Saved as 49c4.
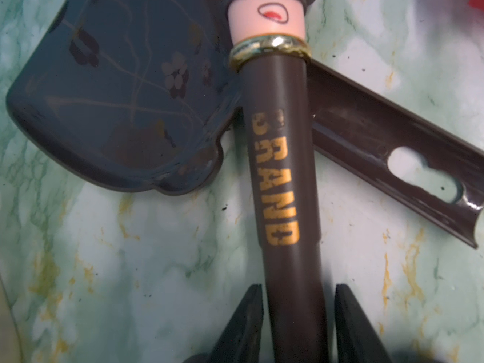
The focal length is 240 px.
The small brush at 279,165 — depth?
76mm
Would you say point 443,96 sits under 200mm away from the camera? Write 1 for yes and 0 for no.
1
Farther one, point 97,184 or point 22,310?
point 22,310
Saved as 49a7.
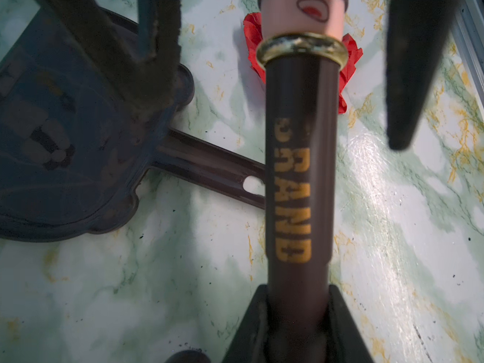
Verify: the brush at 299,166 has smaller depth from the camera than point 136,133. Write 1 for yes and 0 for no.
1
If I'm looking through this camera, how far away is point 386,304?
173mm
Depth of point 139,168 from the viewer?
195mm
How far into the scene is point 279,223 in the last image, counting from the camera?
74mm
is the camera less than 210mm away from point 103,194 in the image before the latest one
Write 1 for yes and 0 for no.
1
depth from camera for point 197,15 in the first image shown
128mm
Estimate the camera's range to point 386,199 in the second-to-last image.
93mm
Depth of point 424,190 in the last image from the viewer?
184mm
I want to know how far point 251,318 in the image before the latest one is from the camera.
81mm
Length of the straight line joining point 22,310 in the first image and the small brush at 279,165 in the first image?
170mm
